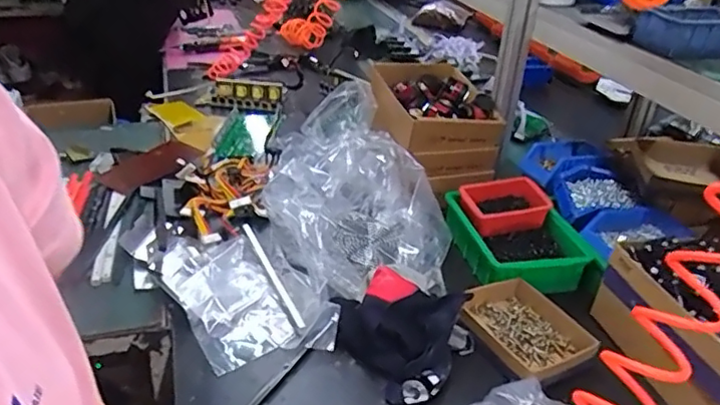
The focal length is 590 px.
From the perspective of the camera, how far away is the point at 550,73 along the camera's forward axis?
1775 millimetres

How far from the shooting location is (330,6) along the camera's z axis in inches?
74.88

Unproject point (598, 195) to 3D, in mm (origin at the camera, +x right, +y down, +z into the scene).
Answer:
(418, -11, 1036)

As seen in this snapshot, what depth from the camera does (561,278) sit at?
37.51 inches

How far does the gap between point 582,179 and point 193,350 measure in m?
0.70

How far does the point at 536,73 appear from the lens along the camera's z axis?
71.02 inches

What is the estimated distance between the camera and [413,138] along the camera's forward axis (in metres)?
1.07

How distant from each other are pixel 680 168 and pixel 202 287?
854mm

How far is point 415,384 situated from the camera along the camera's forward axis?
77.0 centimetres

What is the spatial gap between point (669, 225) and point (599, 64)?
30.5 centimetres

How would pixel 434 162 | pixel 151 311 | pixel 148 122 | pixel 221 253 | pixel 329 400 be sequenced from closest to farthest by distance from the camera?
1. pixel 329 400
2. pixel 151 311
3. pixel 221 253
4. pixel 434 162
5. pixel 148 122

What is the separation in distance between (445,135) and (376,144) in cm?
14.4

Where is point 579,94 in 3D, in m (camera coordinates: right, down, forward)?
(0.645, -0.317, 1.739)

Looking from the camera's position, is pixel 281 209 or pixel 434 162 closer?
pixel 281 209

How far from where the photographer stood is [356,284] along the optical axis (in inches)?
36.24

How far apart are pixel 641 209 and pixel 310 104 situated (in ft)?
2.92

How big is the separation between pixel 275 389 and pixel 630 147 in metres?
0.80

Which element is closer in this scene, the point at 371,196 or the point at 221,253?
the point at 221,253

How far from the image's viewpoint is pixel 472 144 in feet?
3.65

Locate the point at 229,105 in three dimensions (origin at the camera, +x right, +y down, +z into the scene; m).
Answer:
(-0.331, -0.244, 1.492)

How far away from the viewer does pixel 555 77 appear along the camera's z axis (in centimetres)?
178.0

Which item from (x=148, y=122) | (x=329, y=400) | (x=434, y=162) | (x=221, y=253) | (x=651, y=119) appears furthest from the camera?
(x=148, y=122)

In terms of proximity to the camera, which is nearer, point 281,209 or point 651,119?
point 281,209
